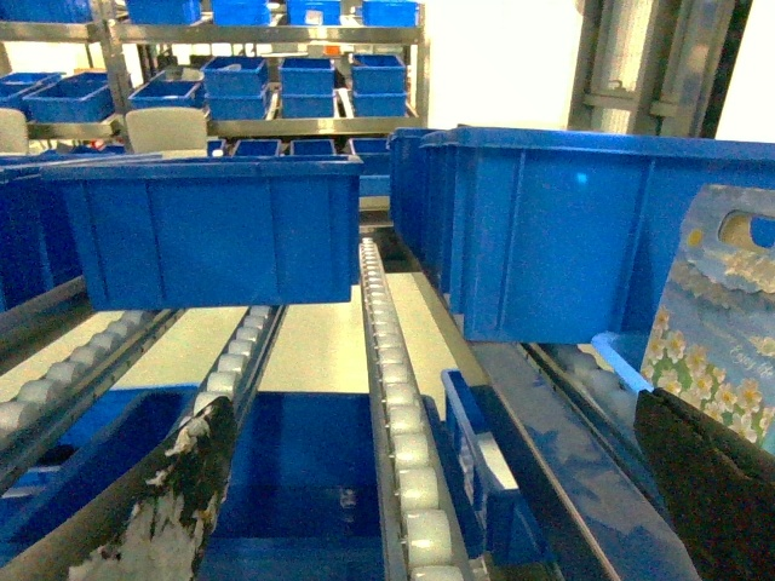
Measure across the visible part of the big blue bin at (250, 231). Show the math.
Actual size ≈ 31.5 cm
Edges: (75, 238), (356, 227)
Size in the image = √((356 − 75)² + (238 − 227)²) = 281 px
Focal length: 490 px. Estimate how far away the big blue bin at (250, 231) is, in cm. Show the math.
Depth = focal length × actual size ÷ size in the image = 490 × 31.5 ÷ 281 = 54.9 cm
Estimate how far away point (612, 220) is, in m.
0.390
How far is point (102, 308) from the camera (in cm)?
57.3
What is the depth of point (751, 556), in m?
0.073
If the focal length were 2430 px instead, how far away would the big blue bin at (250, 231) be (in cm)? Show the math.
Depth = focal length × actual size ÷ size in the image = 2430 × 31.5 ÷ 281 = 272.4 cm
